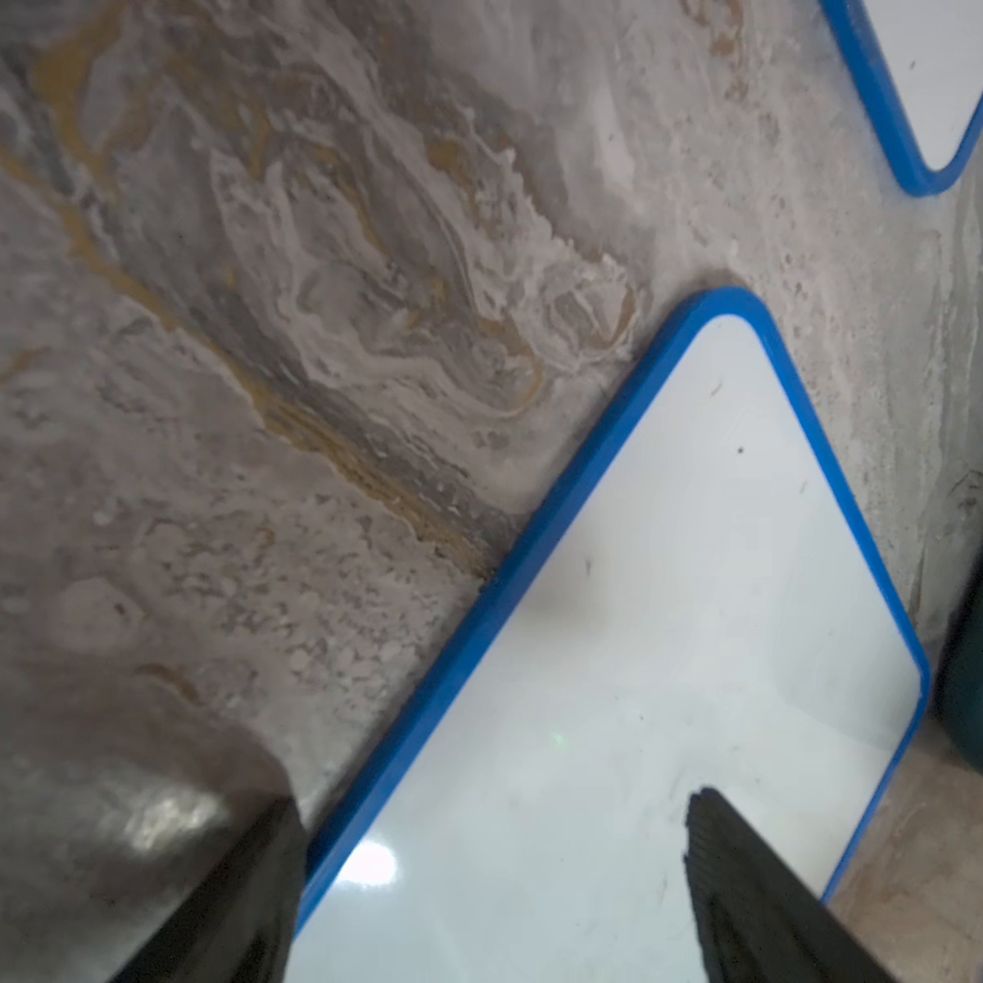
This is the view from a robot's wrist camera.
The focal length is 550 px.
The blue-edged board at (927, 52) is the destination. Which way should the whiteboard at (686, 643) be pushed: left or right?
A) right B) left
A)
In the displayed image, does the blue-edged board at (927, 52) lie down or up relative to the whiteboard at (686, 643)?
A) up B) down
A)
